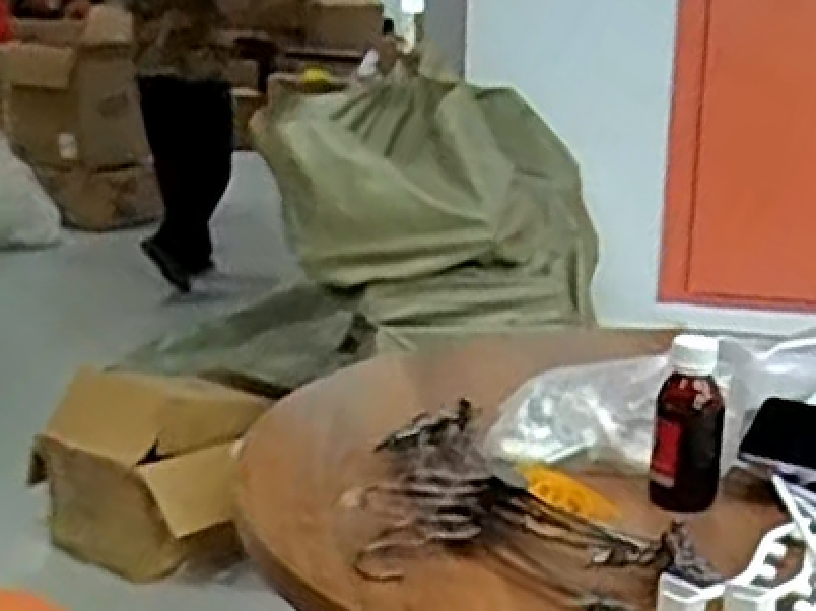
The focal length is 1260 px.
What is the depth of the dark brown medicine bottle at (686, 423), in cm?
85.8
